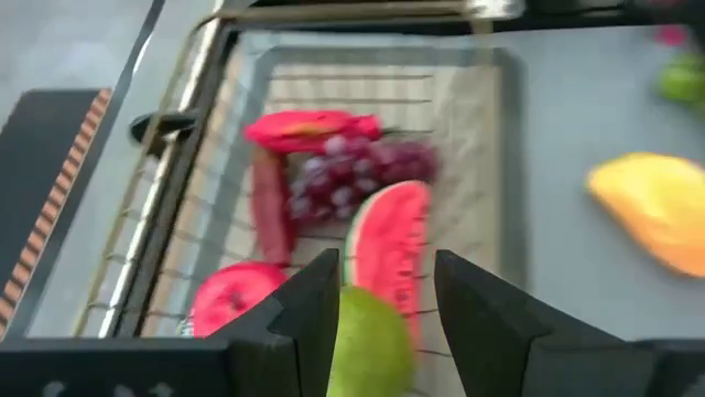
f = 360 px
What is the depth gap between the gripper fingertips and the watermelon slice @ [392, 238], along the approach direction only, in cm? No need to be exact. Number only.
13
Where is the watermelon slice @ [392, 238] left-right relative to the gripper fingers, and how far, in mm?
right: 15
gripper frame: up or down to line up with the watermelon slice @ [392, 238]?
down
